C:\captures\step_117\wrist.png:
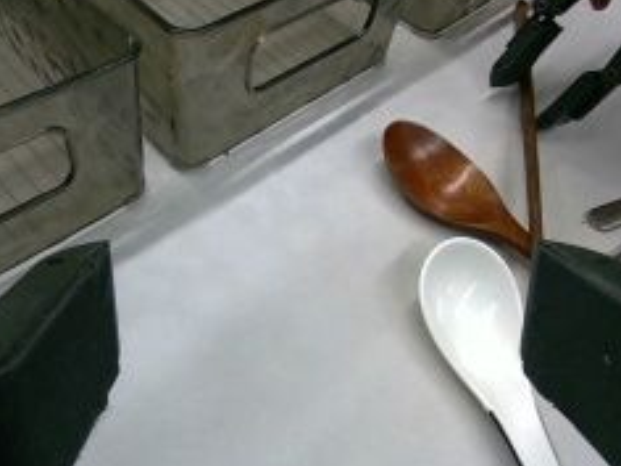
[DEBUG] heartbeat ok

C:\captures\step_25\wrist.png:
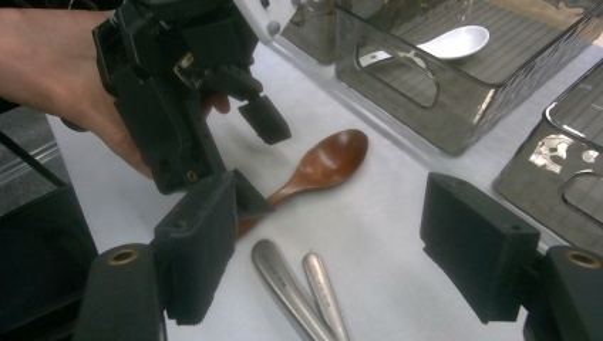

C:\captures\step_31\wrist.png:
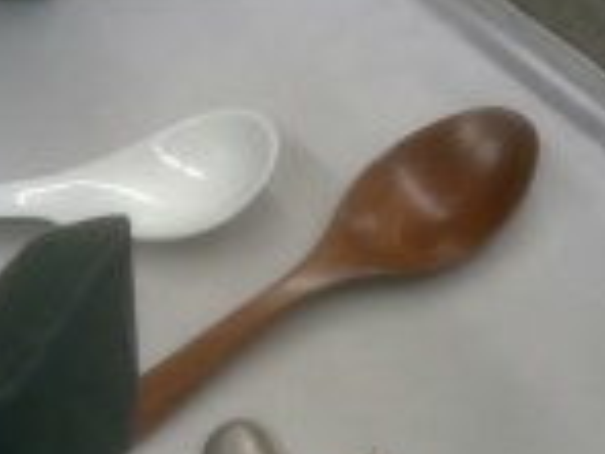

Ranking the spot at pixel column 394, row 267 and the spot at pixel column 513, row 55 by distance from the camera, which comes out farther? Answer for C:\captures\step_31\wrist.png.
spot at pixel column 513, row 55
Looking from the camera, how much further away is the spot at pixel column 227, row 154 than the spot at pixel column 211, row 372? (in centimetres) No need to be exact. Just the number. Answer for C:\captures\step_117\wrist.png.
6
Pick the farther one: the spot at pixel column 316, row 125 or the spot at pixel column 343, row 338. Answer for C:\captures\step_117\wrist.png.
spot at pixel column 316, row 125
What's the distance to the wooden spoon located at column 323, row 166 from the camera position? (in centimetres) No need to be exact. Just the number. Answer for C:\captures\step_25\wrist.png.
24
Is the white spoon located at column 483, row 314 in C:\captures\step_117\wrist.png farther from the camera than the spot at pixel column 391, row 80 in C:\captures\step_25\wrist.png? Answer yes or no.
no
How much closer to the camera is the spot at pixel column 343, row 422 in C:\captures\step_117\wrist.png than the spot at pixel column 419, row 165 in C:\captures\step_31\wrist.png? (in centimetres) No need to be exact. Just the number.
4
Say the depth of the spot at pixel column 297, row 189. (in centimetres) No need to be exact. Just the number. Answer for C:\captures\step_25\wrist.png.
24
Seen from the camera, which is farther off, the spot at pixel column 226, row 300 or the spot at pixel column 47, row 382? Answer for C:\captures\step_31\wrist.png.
spot at pixel column 226, row 300
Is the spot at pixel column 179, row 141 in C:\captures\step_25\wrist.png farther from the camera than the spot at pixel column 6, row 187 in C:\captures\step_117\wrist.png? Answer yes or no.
no
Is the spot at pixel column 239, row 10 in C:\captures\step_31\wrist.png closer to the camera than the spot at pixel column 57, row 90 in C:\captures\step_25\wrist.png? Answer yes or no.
no
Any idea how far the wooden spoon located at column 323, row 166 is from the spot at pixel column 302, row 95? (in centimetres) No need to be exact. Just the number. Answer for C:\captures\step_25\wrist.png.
10
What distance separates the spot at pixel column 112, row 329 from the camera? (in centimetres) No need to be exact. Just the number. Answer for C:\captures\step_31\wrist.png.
9
